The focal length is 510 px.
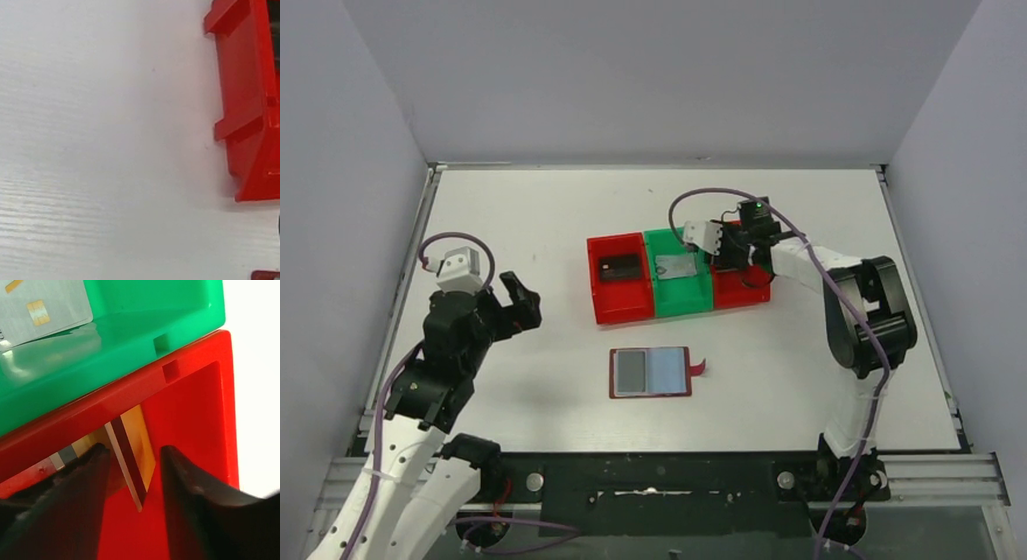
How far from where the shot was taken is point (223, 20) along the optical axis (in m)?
0.379

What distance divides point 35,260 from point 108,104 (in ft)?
0.395

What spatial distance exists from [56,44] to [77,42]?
1.6 cm

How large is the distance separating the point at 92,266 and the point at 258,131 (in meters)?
0.141

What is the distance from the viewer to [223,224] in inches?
14.47

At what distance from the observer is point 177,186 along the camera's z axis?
365 millimetres

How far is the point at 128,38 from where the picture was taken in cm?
38.5

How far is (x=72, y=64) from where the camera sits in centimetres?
36.5

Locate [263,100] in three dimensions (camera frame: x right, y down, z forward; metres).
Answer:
(0.077, -0.025, 0.314)

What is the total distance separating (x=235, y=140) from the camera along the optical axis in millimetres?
365

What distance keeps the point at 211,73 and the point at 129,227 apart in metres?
0.140

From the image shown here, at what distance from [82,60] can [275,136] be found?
0.149 meters

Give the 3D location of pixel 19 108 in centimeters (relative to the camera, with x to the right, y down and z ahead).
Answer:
(-8.2, -2.1, 34.5)

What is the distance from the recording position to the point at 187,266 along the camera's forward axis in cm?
35.1

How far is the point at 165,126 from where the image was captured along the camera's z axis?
0.375 meters

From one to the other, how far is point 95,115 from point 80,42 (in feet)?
0.186

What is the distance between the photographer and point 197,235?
14.16 inches

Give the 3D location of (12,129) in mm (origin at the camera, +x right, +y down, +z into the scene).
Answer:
(-85, -7, 339)
